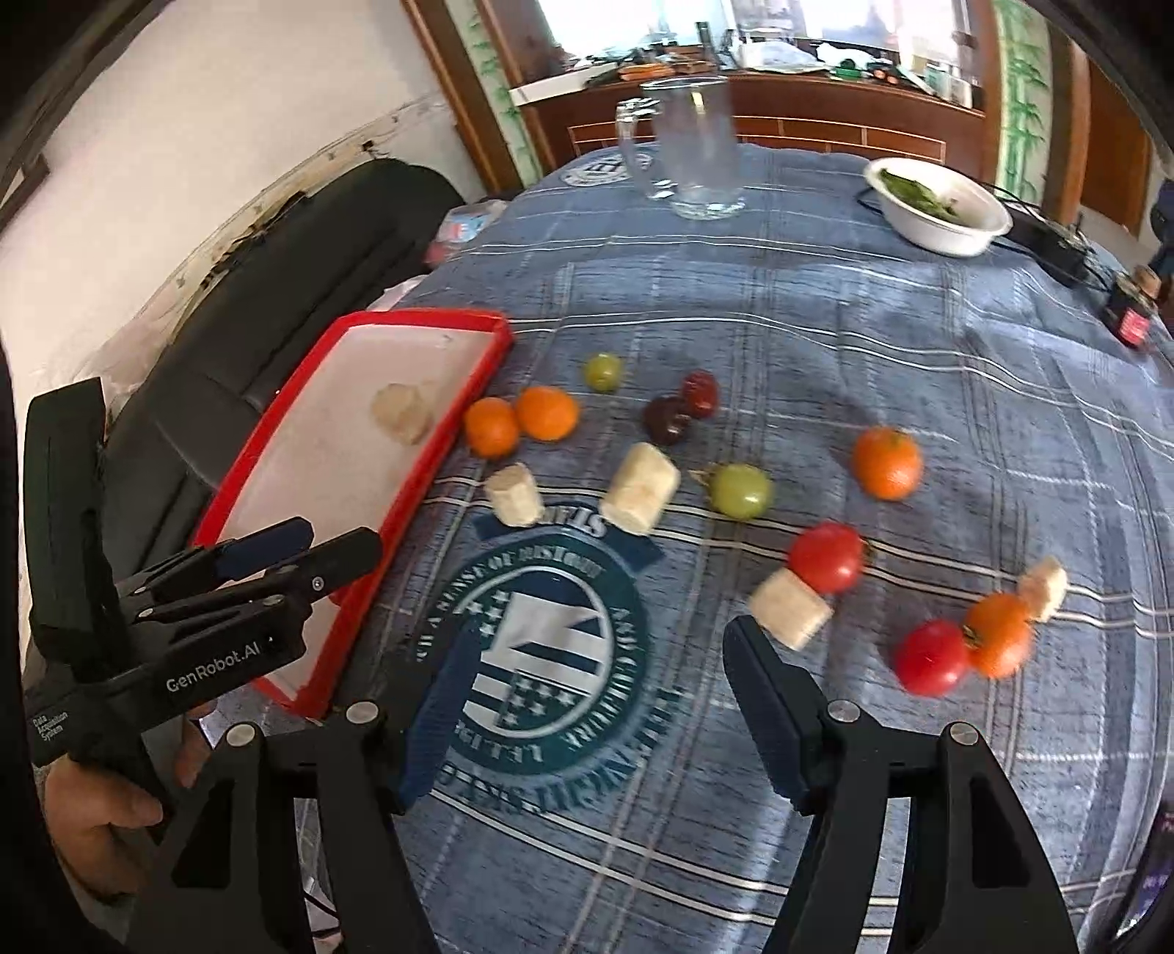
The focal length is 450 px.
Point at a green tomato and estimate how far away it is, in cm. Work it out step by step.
Position in the image: (739, 488)
Edge pixels: (739, 464), (739, 519)
Size in the image = 519 - 464 = 55 px
Physical size ≈ 2.5 cm
Depth = focal length × physical size / size in the image = 450 × 2.5 / 55 = 20.5 cm
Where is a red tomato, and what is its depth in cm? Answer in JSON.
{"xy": [825, 558], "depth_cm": 16.5}
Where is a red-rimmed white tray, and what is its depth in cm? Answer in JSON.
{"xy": [315, 459], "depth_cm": 30.8}
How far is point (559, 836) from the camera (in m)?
0.153
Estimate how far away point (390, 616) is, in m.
0.229
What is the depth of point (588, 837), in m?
0.150
